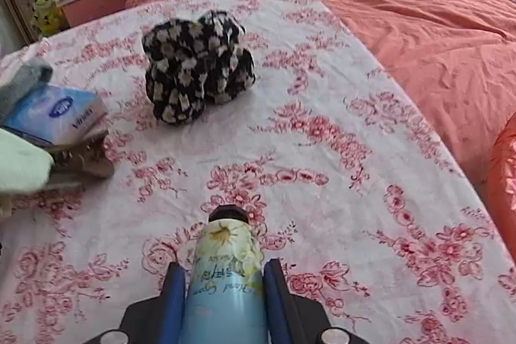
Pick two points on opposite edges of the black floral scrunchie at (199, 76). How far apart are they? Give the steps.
Real size ≈ 6.8 cm
Edge pixels: (145, 81), (248, 49)
Size in the image = √((248 - 145)² + (81 - 49)²) = 108 px
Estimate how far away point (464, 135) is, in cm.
50.2
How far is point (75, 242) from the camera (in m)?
0.176
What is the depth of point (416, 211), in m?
0.152
